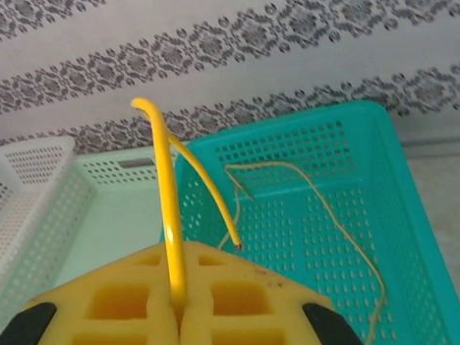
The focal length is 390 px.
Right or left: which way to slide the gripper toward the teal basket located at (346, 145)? right
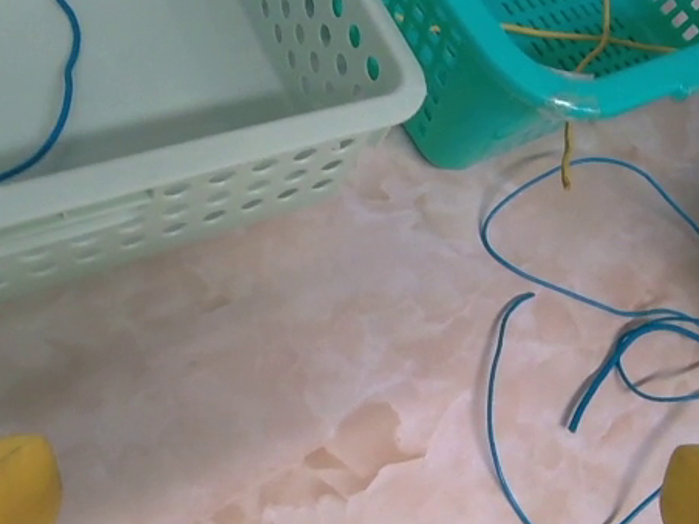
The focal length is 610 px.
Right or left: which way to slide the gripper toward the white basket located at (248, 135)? left
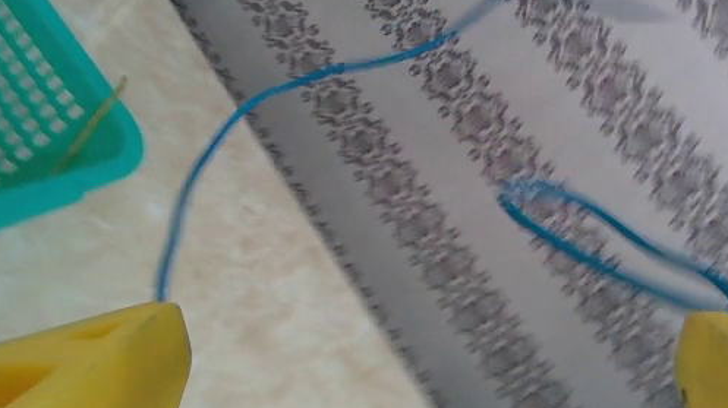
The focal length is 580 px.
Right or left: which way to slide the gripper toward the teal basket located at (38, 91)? left
